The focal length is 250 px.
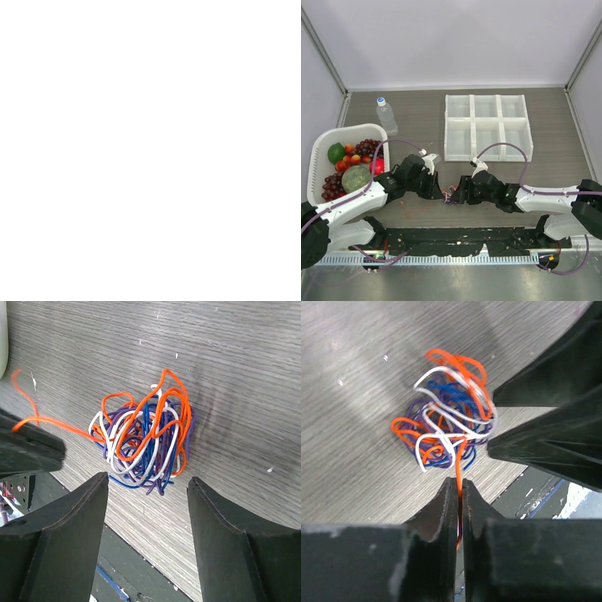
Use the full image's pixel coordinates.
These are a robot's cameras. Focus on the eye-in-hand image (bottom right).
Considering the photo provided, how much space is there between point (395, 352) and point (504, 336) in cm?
10.2

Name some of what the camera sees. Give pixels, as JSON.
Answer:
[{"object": "cables", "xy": [451, 417]}]

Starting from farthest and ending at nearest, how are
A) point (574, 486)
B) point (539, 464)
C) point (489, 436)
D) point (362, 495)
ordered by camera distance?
point (574, 486), point (489, 436), point (362, 495), point (539, 464)

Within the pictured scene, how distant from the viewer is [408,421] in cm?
18.3

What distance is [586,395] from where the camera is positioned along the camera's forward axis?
0.120m

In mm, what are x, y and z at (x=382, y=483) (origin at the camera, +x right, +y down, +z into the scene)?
(-53, 25, 192)

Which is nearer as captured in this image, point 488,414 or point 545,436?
point 545,436

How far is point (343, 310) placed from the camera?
0.153 metres

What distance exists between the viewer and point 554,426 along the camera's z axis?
13.0 cm

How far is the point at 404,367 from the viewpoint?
0.589 ft

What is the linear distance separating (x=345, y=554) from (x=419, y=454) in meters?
0.144

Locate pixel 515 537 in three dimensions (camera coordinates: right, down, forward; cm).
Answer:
(0.9, 1.2, 3.3)

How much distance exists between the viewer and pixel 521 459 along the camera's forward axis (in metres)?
0.157

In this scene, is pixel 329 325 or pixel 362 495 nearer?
pixel 329 325

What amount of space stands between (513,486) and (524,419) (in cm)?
7.4

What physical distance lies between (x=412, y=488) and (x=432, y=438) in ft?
0.197

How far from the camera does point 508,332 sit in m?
0.218

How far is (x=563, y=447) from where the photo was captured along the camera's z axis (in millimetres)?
143
